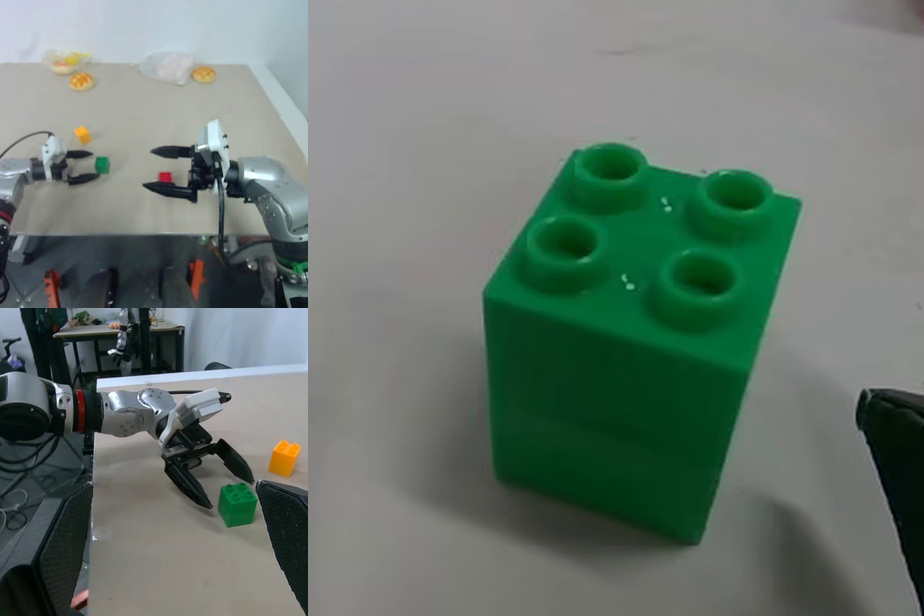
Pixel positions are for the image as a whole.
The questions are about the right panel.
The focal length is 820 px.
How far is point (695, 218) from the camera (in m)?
0.10
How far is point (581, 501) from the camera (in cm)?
11.2
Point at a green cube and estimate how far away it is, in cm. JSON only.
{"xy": [643, 337], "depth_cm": 8.9}
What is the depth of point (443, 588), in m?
0.11
